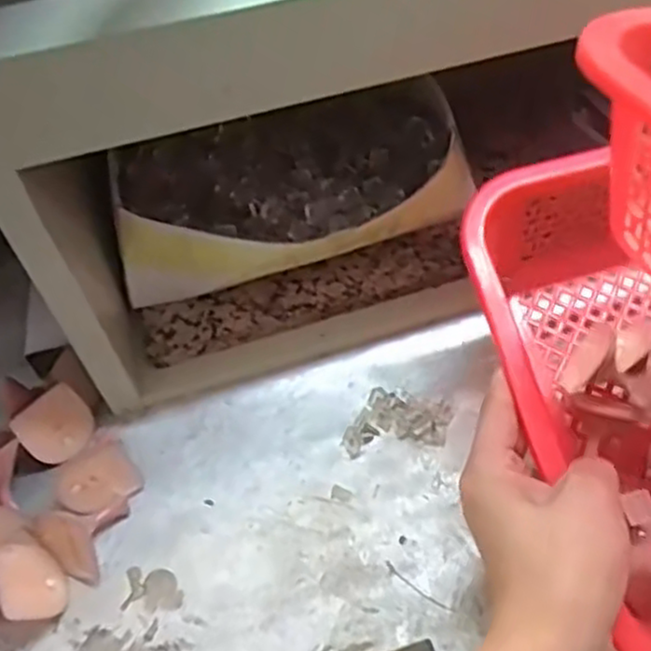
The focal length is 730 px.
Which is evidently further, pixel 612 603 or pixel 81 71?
pixel 81 71

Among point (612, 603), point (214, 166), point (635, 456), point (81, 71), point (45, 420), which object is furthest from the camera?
point (214, 166)

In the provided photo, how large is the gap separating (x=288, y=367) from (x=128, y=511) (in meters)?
0.141

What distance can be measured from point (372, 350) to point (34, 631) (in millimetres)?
268

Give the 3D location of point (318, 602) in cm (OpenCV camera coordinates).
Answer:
(-0.3, 15.8, 44.2)

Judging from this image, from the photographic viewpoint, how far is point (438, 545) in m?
0.453

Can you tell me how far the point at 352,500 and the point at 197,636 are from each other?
11.5cm

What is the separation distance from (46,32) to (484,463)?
0.981 feet

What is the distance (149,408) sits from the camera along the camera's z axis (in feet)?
1.766

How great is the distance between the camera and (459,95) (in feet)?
2.173

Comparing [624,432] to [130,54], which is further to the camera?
[624,432]

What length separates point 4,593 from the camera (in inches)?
17.71

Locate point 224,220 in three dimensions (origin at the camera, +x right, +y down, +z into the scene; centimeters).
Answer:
(-7.4, -7.8, 54.3)

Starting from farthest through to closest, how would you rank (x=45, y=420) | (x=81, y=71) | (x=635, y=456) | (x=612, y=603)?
(x=45, y=420) → (x=635, y=456) → (x=81, y=71) → (x=612, y=603)

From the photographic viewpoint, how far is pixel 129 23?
36.5cm

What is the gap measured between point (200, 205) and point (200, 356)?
11.5 cm

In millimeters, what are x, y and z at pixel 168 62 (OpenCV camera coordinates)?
(-83, -139, 380)

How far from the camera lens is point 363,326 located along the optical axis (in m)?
0.550

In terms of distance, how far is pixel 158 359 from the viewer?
0.544 meters

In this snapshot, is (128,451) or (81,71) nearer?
(81,71)

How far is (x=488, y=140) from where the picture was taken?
0.690 meters

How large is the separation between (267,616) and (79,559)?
0.396ft

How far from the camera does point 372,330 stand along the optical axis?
0.550m
